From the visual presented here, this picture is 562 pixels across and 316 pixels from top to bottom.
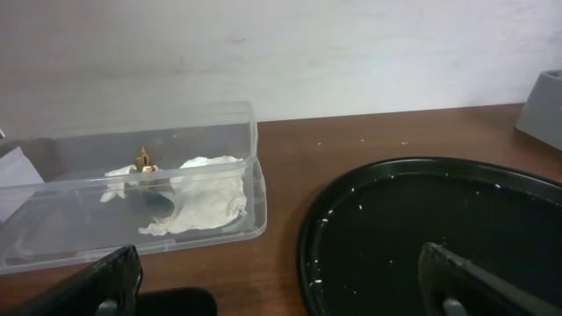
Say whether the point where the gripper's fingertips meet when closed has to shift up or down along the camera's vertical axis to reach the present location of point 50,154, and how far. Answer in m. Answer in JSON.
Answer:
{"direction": "up", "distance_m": 0.041}

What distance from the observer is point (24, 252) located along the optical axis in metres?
0.31

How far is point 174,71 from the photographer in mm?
574

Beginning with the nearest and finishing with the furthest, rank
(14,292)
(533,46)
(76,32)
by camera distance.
(14,292) → (76,32) → (533,46)

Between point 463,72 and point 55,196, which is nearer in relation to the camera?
point 55,196

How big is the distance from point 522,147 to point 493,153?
0.06 m

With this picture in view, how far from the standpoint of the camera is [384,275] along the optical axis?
0.912ft

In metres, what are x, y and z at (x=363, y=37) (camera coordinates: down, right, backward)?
(-0.238, 0.161, -0.558)

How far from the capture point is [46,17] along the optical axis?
515mm

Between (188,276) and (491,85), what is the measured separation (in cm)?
70.7

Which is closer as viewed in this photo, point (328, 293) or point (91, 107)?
point (328, 293)

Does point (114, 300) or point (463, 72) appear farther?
point (463, 72)

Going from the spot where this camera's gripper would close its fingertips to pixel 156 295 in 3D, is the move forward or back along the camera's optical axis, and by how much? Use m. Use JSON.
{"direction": "forward", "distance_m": 0.133}

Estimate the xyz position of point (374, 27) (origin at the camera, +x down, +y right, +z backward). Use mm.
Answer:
(-254, 179, -550)

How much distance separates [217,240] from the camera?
12.90 inches

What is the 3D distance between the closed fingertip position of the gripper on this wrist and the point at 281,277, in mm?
209

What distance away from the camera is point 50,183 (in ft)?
0.85

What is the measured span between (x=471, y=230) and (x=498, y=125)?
34.5 cm

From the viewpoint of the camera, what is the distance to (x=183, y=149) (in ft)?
1.49

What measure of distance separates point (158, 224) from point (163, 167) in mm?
160

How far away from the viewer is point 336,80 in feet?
1.96

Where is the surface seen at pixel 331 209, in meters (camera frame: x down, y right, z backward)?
(0.065, 0.063, -0.364)

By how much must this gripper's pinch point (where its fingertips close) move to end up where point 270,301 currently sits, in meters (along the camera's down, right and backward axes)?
(0.099, -0.010, -0.169)

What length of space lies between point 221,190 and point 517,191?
1.268ft

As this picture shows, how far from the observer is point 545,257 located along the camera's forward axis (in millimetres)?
286

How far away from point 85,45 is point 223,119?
295 millimetres

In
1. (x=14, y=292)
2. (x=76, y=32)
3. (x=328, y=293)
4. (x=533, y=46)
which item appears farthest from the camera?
(x=533, y=46)
